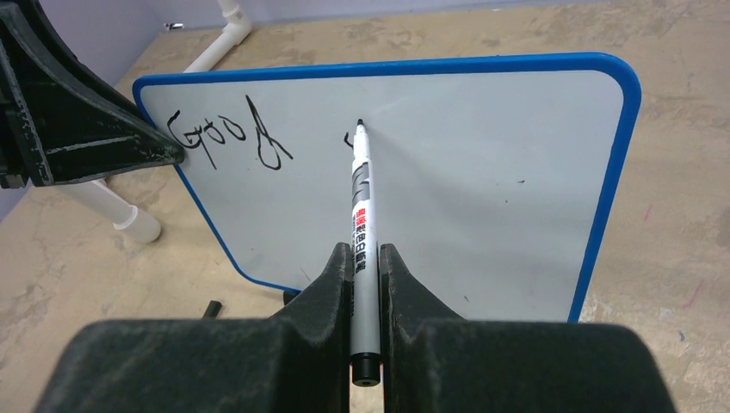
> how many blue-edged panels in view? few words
just one
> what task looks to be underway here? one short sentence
The gripper is writing on a whiteboard with a marker.
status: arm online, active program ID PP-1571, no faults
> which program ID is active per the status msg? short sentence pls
The active program ID is PP-1571.
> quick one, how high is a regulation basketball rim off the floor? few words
10 feet, about 3.05 m
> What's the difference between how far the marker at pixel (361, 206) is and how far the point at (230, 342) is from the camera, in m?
Approximately 0.118m
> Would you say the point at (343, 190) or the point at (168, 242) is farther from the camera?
The point at (168, 242)
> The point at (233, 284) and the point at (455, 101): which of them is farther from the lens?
The point at (233, 284)
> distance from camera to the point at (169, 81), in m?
Approximately 0.230m
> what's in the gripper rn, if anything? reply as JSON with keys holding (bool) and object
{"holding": true, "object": "white marker with a black tip"}
